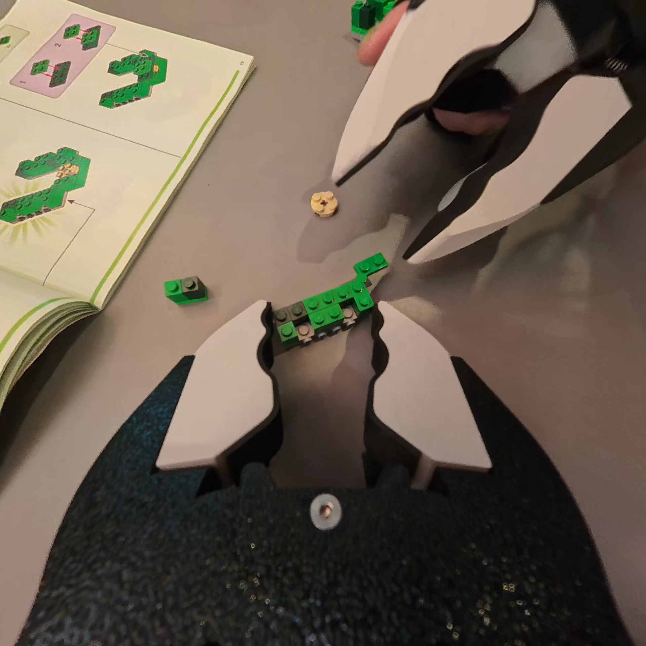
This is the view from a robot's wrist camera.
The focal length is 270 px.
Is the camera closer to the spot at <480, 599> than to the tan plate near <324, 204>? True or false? True.
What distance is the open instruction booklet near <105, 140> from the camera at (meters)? Roughly 0.169 m.
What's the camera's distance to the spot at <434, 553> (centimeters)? Roughly 4.5 cm.
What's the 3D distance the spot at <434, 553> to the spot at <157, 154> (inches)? Roughly 8.8 in.
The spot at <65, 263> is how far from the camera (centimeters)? Roughly 14.4 cm.
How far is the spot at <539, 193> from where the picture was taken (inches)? Roughly 4.3 in.
